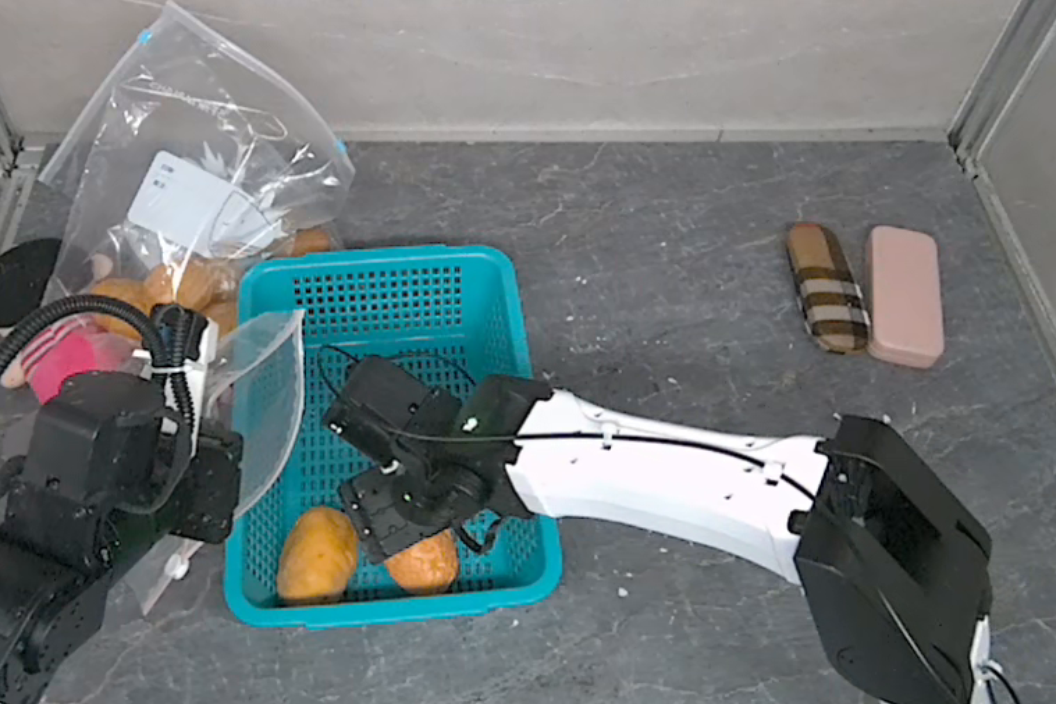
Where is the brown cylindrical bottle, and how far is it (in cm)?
(834, 302), 104.8 cm
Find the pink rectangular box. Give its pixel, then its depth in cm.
(906, 329), 103.1 cm
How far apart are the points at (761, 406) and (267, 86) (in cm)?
58.7
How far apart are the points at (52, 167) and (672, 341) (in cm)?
69.6
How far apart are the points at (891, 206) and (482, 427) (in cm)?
75.9
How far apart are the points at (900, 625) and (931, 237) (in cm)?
73.9
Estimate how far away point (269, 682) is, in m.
0.837
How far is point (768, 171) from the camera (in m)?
1.213
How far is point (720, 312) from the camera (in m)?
1.075
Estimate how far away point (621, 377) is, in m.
1.027
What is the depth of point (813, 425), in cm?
99.3
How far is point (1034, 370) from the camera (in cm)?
103.4
